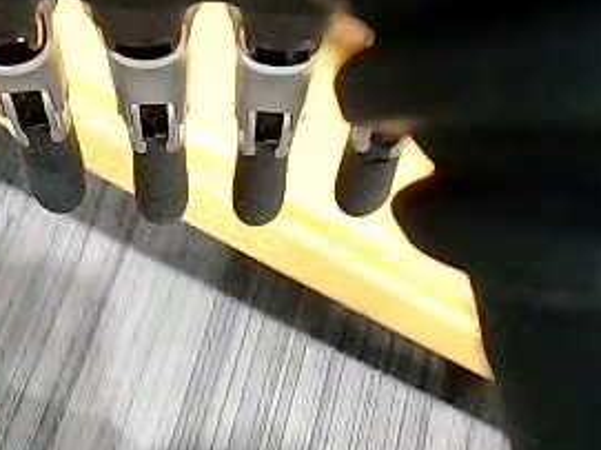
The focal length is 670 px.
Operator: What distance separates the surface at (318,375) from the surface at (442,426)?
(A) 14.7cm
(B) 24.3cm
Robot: (A)
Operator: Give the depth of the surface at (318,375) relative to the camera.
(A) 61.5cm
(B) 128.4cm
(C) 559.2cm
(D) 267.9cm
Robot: (A)
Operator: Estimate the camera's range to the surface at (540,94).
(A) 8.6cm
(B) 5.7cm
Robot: (B)
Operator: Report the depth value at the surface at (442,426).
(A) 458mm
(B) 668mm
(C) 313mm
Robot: (B)
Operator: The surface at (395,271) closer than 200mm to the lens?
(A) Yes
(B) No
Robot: (B)
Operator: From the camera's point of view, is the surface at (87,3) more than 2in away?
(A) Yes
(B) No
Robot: (A)
